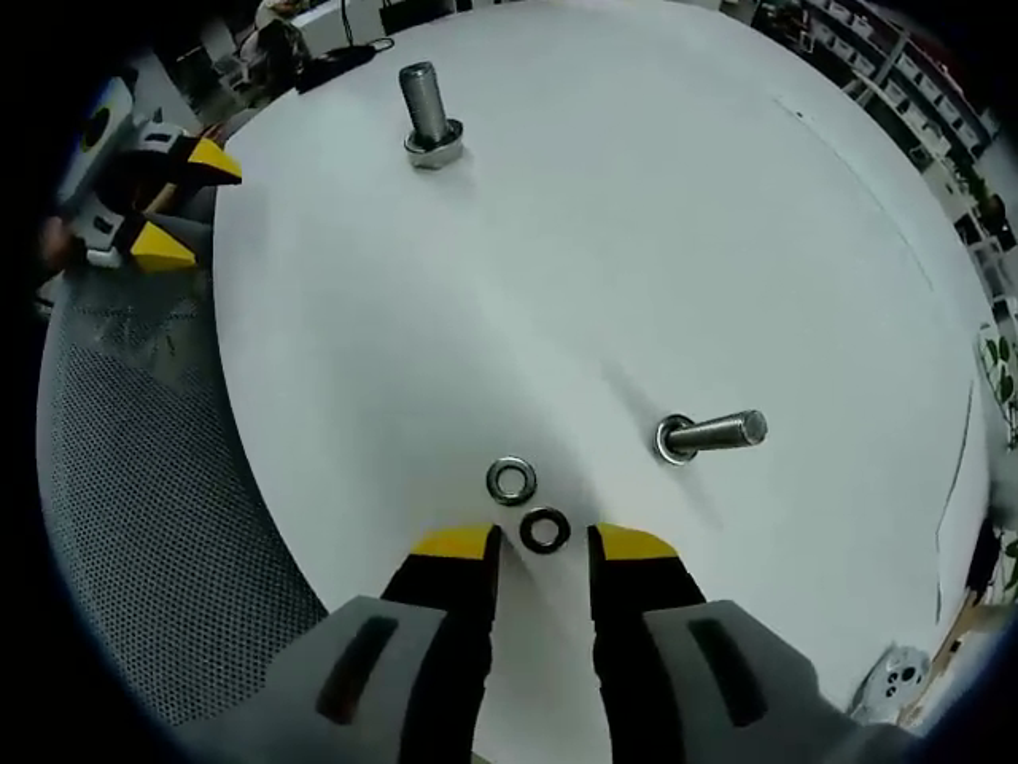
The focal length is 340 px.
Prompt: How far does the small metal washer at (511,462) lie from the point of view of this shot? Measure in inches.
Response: I'd say 5.1 in.

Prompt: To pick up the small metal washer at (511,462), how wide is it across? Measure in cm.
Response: About 1.9 cm across.

